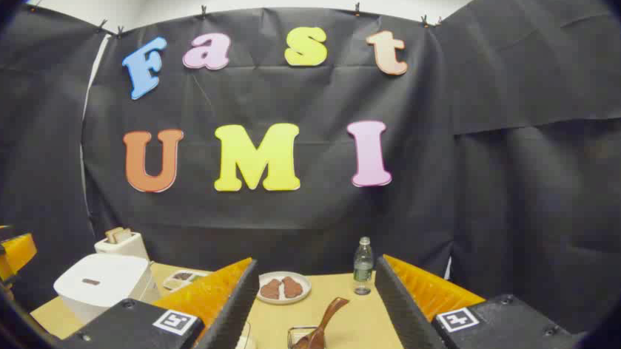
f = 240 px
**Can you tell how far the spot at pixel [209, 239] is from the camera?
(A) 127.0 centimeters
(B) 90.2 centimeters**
(B)

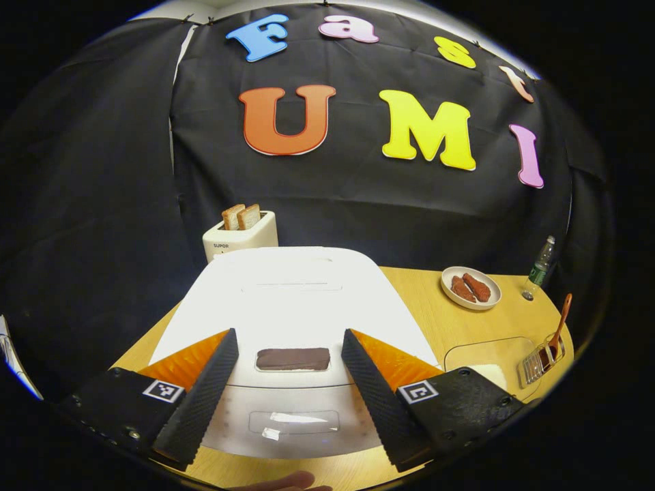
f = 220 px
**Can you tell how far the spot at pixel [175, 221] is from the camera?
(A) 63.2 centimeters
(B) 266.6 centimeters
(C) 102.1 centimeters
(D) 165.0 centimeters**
(A)

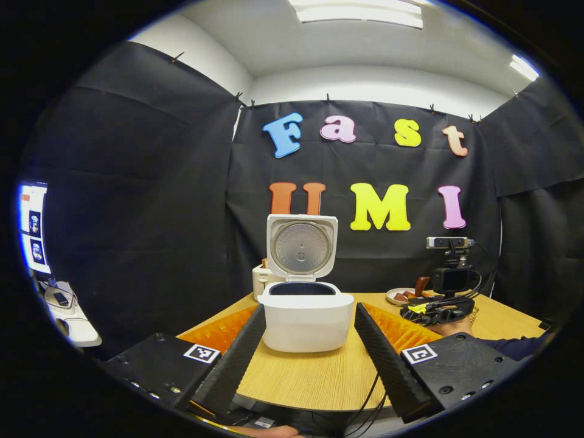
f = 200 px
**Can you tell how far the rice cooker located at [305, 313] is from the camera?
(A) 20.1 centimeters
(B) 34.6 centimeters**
(B)

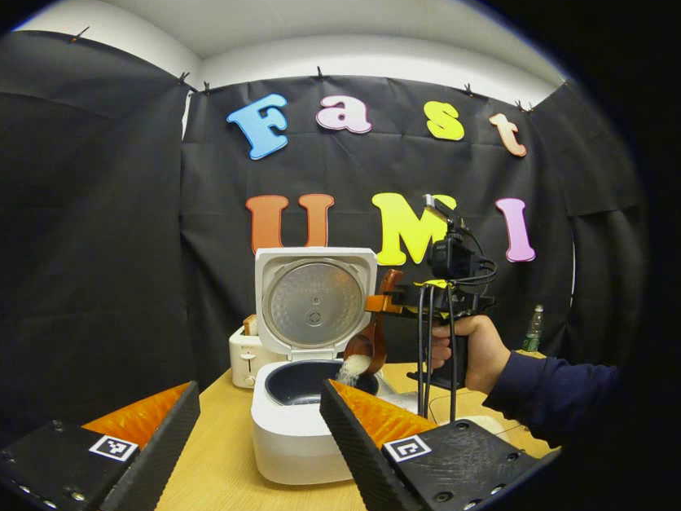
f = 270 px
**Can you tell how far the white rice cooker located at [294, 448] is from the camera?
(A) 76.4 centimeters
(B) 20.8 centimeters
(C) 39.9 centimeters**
(B)

